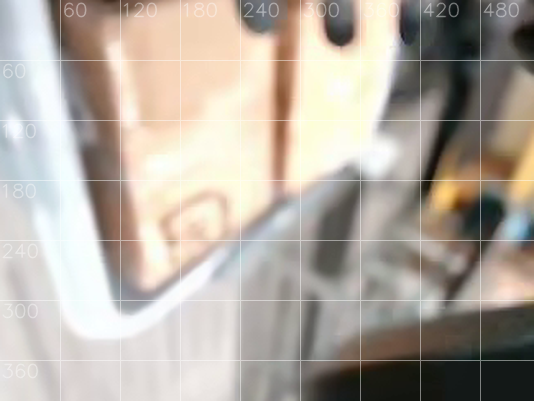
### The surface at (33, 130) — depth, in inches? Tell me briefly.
Somewhere near 12.4 inches.

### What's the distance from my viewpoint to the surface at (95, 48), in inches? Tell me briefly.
Approximately 11.8 inches.

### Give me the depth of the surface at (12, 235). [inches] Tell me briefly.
Maybe 41.2 inches.

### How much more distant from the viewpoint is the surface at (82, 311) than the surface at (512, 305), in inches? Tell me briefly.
Estimated 10.7 inches.

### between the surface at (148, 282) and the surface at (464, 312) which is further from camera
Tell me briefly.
Probably the surface at (148, 282).

